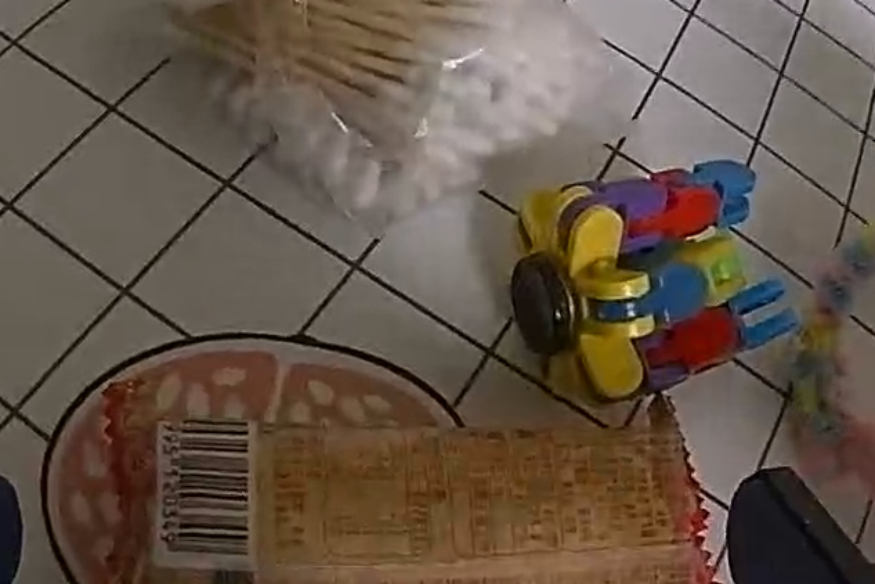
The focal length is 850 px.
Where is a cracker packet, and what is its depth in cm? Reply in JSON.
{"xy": [286, 565], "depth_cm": 10.5}
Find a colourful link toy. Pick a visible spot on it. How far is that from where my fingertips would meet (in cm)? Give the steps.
Where the fingertips would meet: at (370, 456), depth ≈ 13.1 cm
Colourful link toy: at (632, 277), depth ≈ 12.4 cm
Forward = object depth - fingertip depth = 12.4 - 13.1 = -0.7 cm
Right of the fingertips ≈ 4.0 cm
Down from the fingertips ≈ -2.8 cm
Straight-line distance = sqrt(forward^2 + right^2 + down^2) = sqrt((-0.7)^2 + 4.0^2 + (-2.8)^2) = 4.9 cm
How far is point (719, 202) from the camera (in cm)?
13.6
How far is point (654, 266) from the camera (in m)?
0.128
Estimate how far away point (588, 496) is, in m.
0.119
